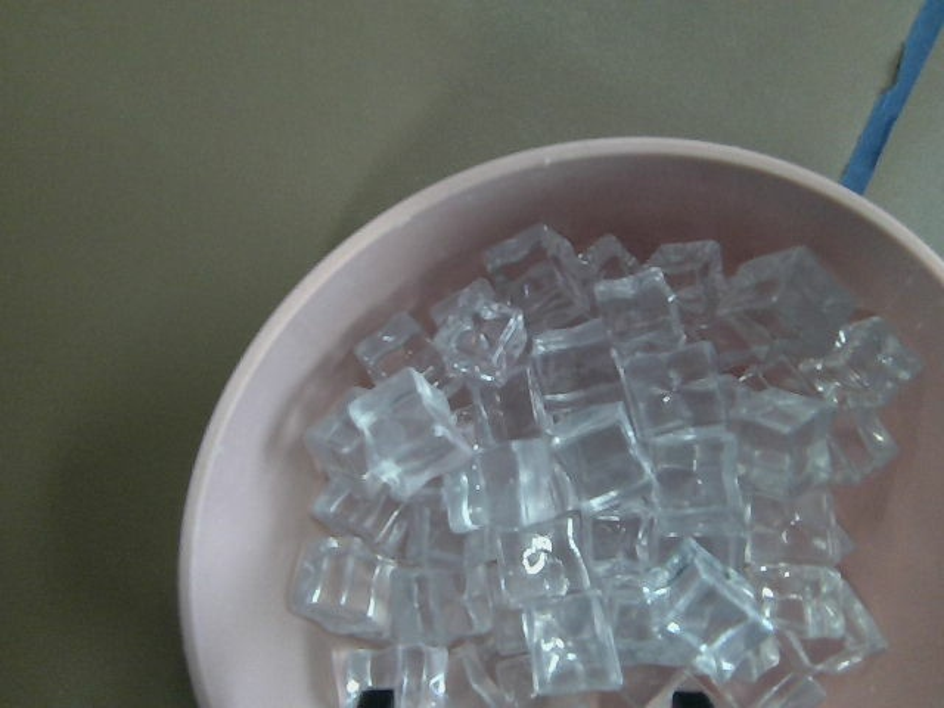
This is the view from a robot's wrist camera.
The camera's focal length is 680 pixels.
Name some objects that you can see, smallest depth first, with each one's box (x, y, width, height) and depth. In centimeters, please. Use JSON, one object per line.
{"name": "clear plastic cube", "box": [348, 369, 124, 131], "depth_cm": 17.3}
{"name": "pink bowl", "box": [180, 139, 764, 569], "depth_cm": 17.5}
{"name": "clear plastic cube", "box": [525, 591, 97, 104], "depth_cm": 17.5}
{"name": "clear plastic cube", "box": [801, 317, 121, 90], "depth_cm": 17.7}
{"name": "clear plastic cube", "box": [720, 246, 136, 111], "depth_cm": 17.8}
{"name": "clear plastic cube", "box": [594, 268, 90, 87], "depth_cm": 18.2}
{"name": "clear plastic cube", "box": [442, 438, 133, 94], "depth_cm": 18.4}
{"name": "clear plastic cube", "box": [748, 563, 97, 76], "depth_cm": 18.4}
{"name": "clear plastic cube", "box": [730, 388, 105, 108], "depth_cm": 18.6}
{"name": "clear plastic cube", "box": [620, 342, 107, 96], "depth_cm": 18.6}
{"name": "clear plastic cube", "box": [552, 403, 100, 109], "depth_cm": 18.7}
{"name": "clear plastic cube", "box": [434, 296, 94, 88], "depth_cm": 18.7}
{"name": "clear plastic cube", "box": [649, 429, 94, 106], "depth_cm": 18.7}
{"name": "clear plastic cube", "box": [746, 488, 105, 77], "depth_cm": 18.9}
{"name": "clear plastic cube", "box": [499, 513, 91, 95], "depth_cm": 19.1}
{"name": "clear plastic cube", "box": [484, 224, 106, 108], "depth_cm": 19.4}
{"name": "clear plastic cube", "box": [354, 313, 106, 82], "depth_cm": 20.0}
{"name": "clear plastic cube", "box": [339, 646, 109, 62], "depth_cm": 20.0}
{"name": "clear plastic cube", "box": [291, 537, 103, 103], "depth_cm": 20.1}
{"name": "blue tape strip", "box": [841, 0, 103, 193], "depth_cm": 24.0}

